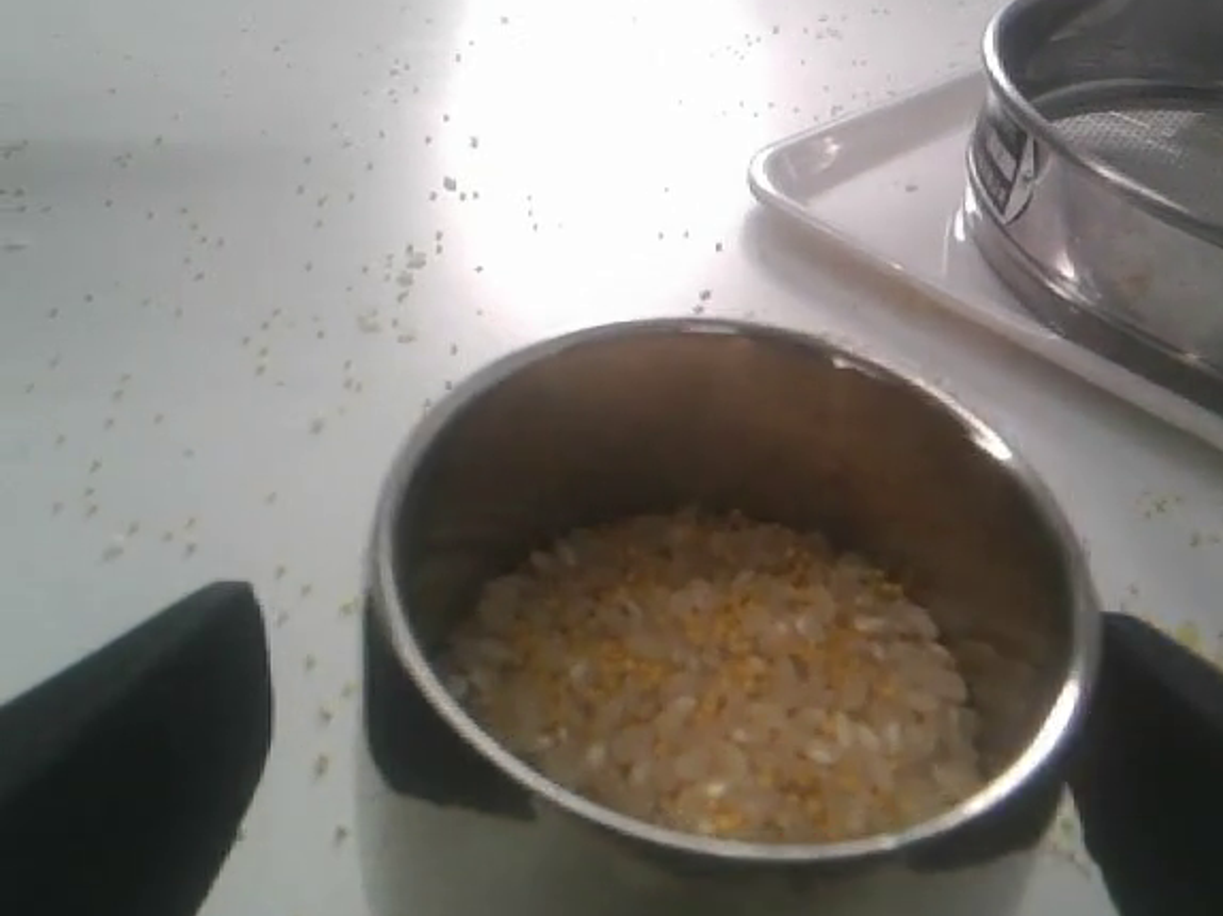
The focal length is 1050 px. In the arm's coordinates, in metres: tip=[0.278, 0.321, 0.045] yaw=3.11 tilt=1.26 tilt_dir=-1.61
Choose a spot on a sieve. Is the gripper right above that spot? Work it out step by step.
Sieve: pixel (1166, 152)
Spot straight below the gripper: (672, 695)
Error right in the picture ≈ 0.180 m
Error up in the picture ≈ 0.281 m
Picture right, in the arm's axes = (cos(yaw), sin(yaw)) = (cos(3.11), sin(3.11)) = (-1.000, 0.032)
Picture up, in the arm's axes = (-sin(yaw), cos(yaw)) = (-0.032, -1.000)
Move = error right × picture right + error up × picture up = 0.180 × (-1.000, 0.032) + 0.281 × (-0.032, -1.000) = (-0.189, -0.275) m
Target = tip + move = (0.278, 0.321) + (-0.189, -0.275) = (0.089, 0.046) m
Distance to move = √((-0.189)² + (-0.275)²) = 0.334 m
Lined up (within 0.02 m)? 0.334 ≥ 0.02, so no
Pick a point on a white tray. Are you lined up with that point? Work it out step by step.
White tray: pixel (874, 180)
Spot straight below the gripper: (672, 695)
Error right in the picture ≈ 0.069 m
Error up in the picture ≈ 0.244 m
Picture right, in the arm's axes = (cos(yaw), sin(yaw)) = (cos(3.11), sin(3.11)) = (-1.000, 0.032)
Picture up, in the arm's axes = (-sin(yaw), cos(yaw)) = (-0.032, -1.000)
Move = error right × picture right + error up × picture up = 0.069 × (-1.000, 0.032) + 0.244 × (-0.032, -1.000) = (-0.077, -0.242) m
Target = tip + move = (0.278, 0.321) + (-0.077, -0.242) = (0.201, 0.079) m
Distance to move = √((-0.077)² + (-0.242)²) = 0.254 m
Lined up (within 0.02 m)? 0.254 ≥ 0.02, so no
